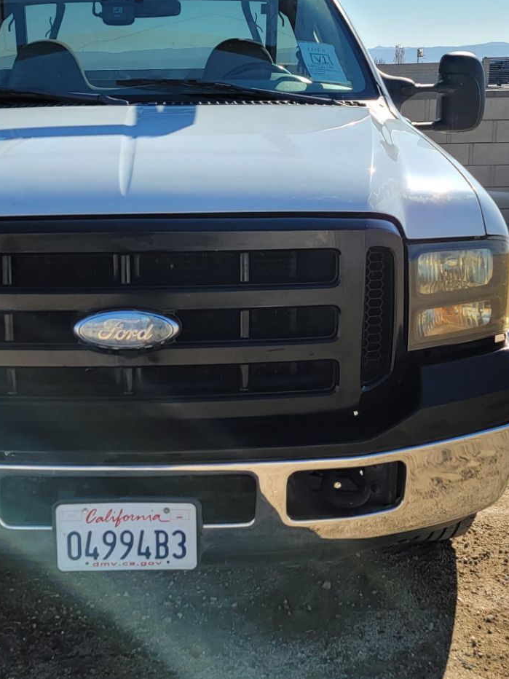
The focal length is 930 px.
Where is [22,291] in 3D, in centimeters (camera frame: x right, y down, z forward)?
(-57, -12, 224)

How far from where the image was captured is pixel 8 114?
9.74ft

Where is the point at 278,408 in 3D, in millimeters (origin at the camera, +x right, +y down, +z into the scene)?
(57, 169, 2346)

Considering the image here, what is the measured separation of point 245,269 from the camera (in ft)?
7.50

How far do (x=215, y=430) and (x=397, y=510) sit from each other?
1.68 feet

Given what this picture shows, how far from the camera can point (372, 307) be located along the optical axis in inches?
94.6

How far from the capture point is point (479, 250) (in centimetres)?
253

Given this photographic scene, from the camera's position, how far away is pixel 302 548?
2384 mm

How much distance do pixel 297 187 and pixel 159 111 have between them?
845 millimetres

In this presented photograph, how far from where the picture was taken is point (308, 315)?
93.0 inches

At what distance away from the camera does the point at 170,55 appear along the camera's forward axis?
3.66m

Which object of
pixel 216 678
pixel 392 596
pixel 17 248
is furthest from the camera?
pixel 392 596

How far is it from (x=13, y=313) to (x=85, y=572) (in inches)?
27.0

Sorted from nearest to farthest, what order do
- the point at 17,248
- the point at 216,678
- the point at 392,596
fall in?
the point at 17,248 → the point at 216,678 → the point at 392,596

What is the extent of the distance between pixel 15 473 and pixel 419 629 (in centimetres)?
147

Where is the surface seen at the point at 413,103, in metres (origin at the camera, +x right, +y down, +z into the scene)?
(3.22, -4.82, 19.05)

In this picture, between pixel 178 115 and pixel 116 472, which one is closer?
pixel 116 472

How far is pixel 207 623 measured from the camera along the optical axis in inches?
118

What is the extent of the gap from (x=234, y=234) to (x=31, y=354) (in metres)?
0.58

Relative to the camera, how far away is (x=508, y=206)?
11.1 m

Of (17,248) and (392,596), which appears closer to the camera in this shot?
(17,248)

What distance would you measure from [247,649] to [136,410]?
988 millimetres
